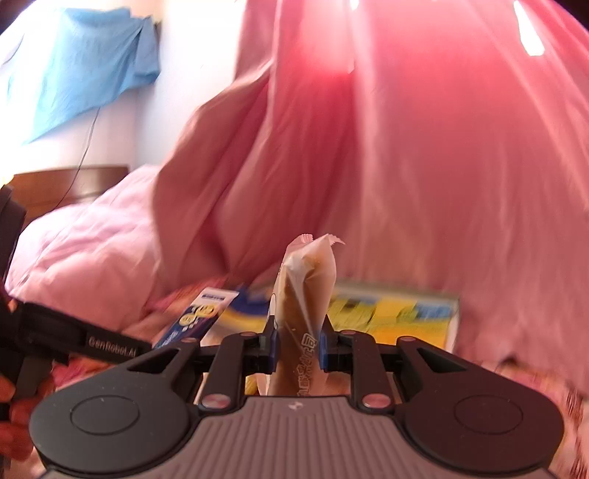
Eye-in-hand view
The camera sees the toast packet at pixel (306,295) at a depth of eleven centimetres.
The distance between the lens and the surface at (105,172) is one hundred nine centimetres.
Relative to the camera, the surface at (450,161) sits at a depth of forty centimetres.
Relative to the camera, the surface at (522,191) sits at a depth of thirty-five centimetres.
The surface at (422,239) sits forty-three centimetres from the camera.
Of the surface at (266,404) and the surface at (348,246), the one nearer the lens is the surface at (266,404).
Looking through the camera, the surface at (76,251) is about forty-five centimetres away.
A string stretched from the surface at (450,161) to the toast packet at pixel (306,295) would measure forty-three centimetres.
